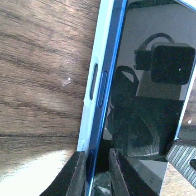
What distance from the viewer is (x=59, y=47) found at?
8.4 cm

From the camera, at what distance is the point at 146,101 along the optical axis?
105 mm

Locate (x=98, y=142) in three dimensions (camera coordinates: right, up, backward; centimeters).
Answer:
(0.0, -2.4, -9.5)

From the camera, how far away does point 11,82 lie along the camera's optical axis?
0.257 ft

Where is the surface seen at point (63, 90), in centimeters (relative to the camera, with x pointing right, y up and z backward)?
(-1.8, 0.4, -9.2)

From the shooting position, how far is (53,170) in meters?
0.104

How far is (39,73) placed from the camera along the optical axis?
8.3 cm

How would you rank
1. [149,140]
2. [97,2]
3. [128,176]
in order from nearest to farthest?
[128,176] < [97,2] < [149,140]

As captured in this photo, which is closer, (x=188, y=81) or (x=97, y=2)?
(x=97, y=2)

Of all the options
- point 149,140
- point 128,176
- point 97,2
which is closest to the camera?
point 128,176

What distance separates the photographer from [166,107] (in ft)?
0.376

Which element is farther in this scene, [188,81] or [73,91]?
[188,81]

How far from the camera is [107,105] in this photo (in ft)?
0.299

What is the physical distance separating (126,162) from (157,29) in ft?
0.229

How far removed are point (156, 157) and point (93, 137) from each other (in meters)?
0.057

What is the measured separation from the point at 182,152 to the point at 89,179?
6.4cm

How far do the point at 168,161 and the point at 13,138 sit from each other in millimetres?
102

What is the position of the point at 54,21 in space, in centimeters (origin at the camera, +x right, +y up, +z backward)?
(-2.0, 3.5, -7.9)

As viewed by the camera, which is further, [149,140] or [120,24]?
[149,140]

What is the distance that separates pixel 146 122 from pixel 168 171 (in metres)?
0.088

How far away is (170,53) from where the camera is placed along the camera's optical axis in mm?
104

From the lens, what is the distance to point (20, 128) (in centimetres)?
8.7

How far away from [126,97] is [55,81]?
0.127ft
